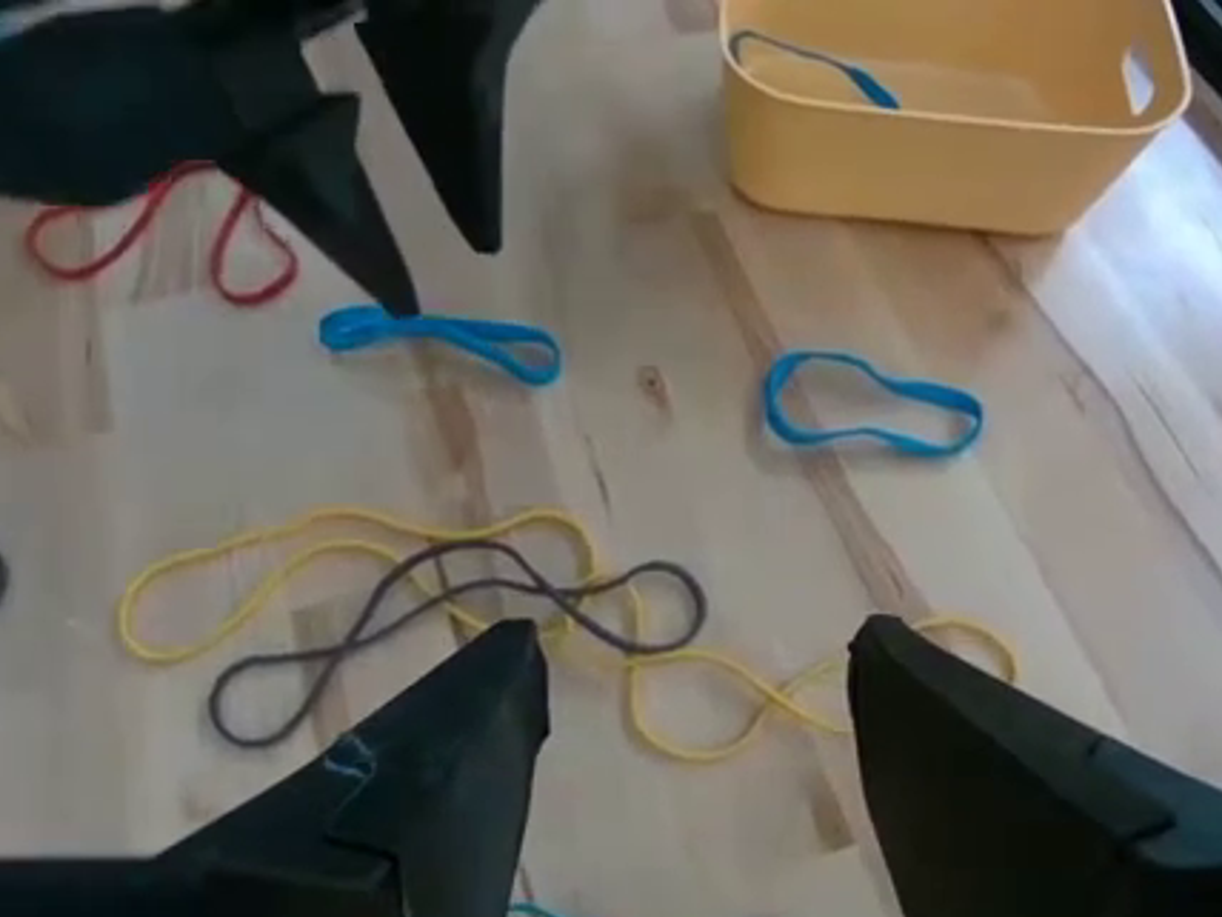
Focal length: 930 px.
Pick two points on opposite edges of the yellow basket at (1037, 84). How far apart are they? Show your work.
Physical size: about 14.6 cm
Opposite edges: (726, 117), (1177, 117)
Apparent size = 1177 - 726 = 451 px
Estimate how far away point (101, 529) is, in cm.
28.1
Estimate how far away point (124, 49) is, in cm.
17.9
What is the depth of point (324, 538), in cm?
28.3
